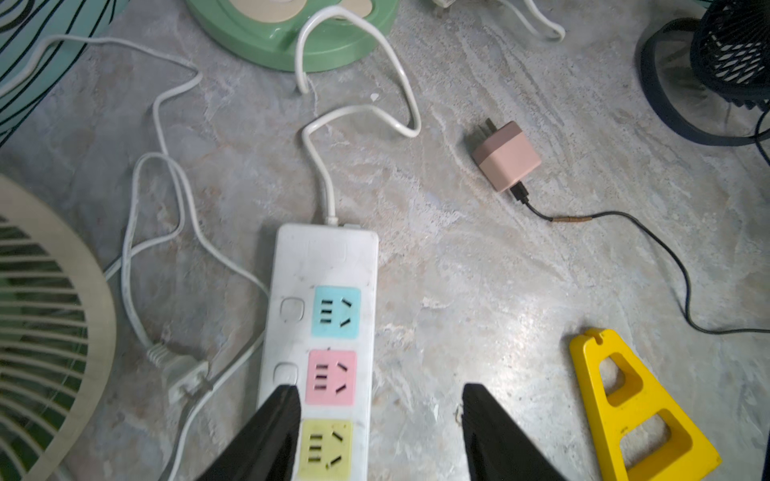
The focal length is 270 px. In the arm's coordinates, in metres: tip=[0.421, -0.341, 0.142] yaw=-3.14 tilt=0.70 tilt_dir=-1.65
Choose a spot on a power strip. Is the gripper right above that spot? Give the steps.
Power strip: pixel (319, 329)
Going straight down, the gripper lands at: (371, 353)
Offset right in the picture ≈ -0.037 m
Offset up in the picture ≈ 0.016 m
Picture right, in the arm's axes = (cos(yaw), sin(yaw)) = (cos(-3.14), sin(-3.14)) = (-1.000, -0.002)
Picture up, in the arm's axes = (-sin(yaw), cos(yaw)) = (0.002, -1.000)
Move = offset right * picture right + offset up * picture up = -0.037 * (-1.000, -0.002) + 0.016 * (0.002, -1.000) = (0.037, -0.016) m
Target = tip + move = (0.421, -0.341) + (0.037, -0.016) = (0.458, -0.357) m
Distance to move = sqrt(0.037^2 + (-0.016)^2) = 0.040 m
Lined up (within 0.02 m)? 0.040 >= 0.02, so no
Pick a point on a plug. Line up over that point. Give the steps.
Plug: pixel (506, 157)
Going straight down, the gripper lands at: (371, 353)
Offset right in the picture ≈ 0.119 m
Offset up in the picture ≈ 0.151 m
Picture right, in the arm's axes = (cos(yaw), sin(yaw)) = (cos(-3.14), sin(-3.14)) = (-1.000, -0.002)
Picture up, in the arm's axes = (-sin(yaw), cos(yaw)) = (0.002, -1.000)
Move = offset right * picture right + offset up * picture up = 0.119 * (-1.000, -0.002) + 0.151 * (0.002, -1.000) = (-0.119, -0.151) m
Target = tip + move = (0.421, -0.341) + (-0.119, -0.151) = (0.302, -0.492) m
Distance to move = sqrt((-0.119)^2 + (-0.151)^2) = 0.192 m
Lined up already (within 0.02 m)? 0.192 >= 0.02, so no
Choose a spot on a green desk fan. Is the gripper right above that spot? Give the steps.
Green desk fan: pixel (255, 27)
Going straight down, the gripper lands at: (371, 353)
Offset right in the picture ≈ -0.102 m
Offset up in the picture ≈ 0.253 m
Picture right, in the arm's axes = (cos(yaw), sin(yaw)) = (cos(-3.14), sin(-3.14)) = (-1.000, -0.002)
Picture up, in the arm's axes = (-sin(yaw), cos(yaw)) = (0.002, -1.000)
Move = offset right * picture right + offset up * picture up = -0.102 * (-1.000, -0.002) + 0.253 * (0.002, -1.000) = (0.103, -0.253) m
Target = tip + move = (0.421, -0.341) + (0.103, -0.253) = (0.524, -0.594) m
Distance to move = sqrt(0.103^2 + (-0.253)^2) = 0.273 m
Lined up (within 0.02 m)? 0.273 >= 0.02, so no
